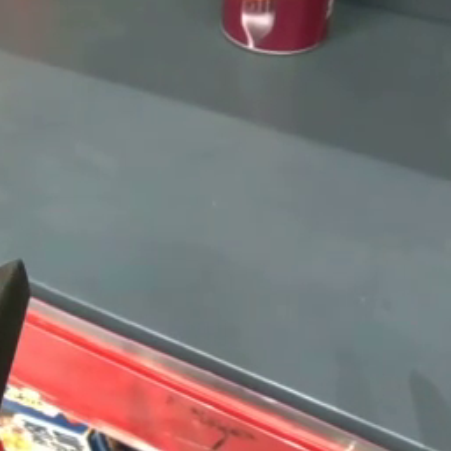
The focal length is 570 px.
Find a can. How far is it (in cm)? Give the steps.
Position in the image: (274, 13)
Edge pixels: (223, 19), (329, 19)
Apparent span = 329 - 223 = 106 px
Actual span: about 6.3 cm
Depth = focal length * actual span / apparent span = 570 * 6.3 / 106 = 33.9 cm
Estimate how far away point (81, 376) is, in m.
0.236
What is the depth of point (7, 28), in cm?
36.3
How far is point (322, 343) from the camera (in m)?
0.219
